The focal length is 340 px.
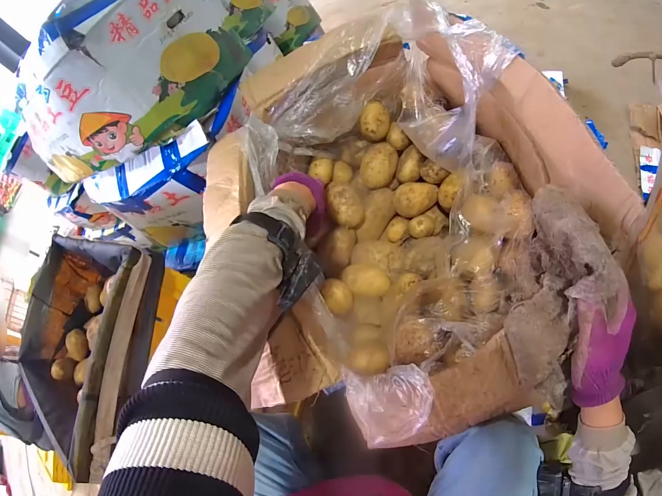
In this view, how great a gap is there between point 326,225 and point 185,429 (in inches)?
18.12

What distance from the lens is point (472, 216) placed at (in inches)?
18.88

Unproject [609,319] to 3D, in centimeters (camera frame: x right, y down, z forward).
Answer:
(23.5, 5.1, 21.0)

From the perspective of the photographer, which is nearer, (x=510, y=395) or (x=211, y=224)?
(x=510, y=395)

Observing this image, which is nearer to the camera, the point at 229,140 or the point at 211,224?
the point at 211,224

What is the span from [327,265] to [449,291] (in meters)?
0.22

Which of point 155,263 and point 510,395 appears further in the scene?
point 155,263

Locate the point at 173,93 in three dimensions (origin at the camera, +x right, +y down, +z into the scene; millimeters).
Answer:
(-250, -255, 460)

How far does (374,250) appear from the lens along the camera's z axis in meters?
0.57

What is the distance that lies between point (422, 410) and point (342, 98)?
0.45m

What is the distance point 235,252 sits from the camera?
300 millimetres

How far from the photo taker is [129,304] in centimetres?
44.3

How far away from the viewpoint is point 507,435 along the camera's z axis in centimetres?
29.0

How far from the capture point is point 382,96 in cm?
57.6

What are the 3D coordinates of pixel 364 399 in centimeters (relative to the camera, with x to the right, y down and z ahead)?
(3.3, 15.5, 32.4)

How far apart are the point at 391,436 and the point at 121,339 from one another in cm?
40.3

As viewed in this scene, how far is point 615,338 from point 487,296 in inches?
8.54

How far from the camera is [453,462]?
0.33m

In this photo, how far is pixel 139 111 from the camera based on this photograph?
438mm

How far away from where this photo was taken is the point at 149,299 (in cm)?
46.8

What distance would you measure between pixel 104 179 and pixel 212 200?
349 mm
